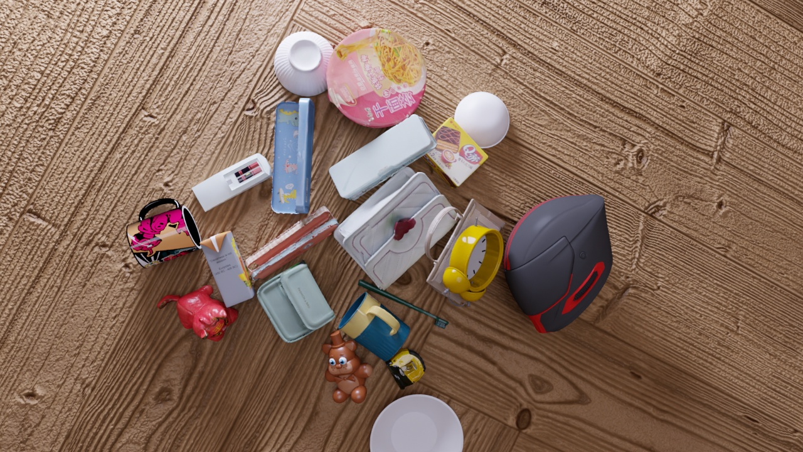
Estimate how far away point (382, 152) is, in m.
1.01
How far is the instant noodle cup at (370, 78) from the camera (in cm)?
105.9
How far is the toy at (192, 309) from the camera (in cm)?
100.7
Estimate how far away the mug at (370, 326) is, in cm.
103.7
